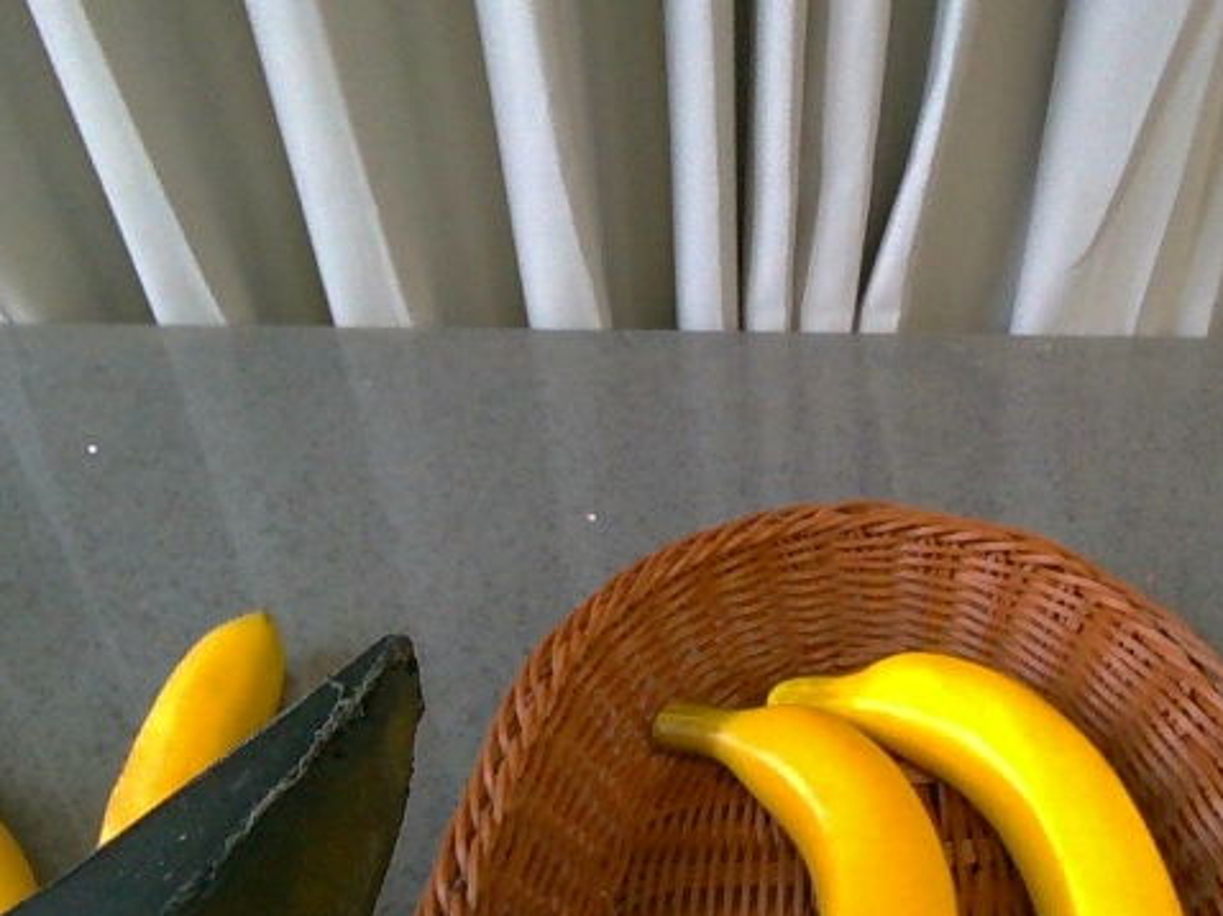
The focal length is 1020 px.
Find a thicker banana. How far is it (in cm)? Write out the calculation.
Location: (221, 697)
Edges: (108, 806), (278, 636)
Size in the image = sqrt((278 - 108)**2 + (806 - 636)**2) = 240 px
True size ~ 8.6 cm
Depth = focal length * true size / size in the image = 1020 * 8.6 / 240 = 36.5 cm
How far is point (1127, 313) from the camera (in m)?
0.643
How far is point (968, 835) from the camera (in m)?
0.332
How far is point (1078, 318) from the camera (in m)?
0.649
